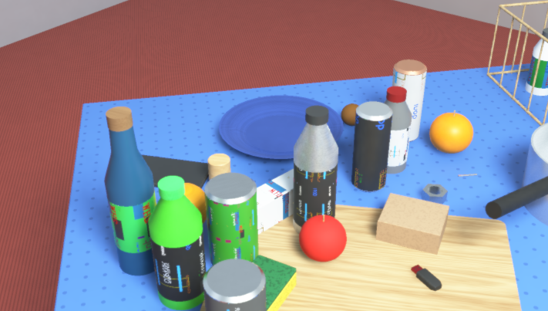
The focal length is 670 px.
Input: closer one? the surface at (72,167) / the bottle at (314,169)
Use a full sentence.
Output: Looking at the surface at (72,167) and the bottle at (314,169), the camera sits closer to the bottle at (314,169).
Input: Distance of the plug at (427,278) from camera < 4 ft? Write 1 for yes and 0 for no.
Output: 1
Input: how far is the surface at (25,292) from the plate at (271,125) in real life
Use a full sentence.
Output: The direct distance between the plate at (271,125) and the surface at (25,292) works out to 3.3 ft.
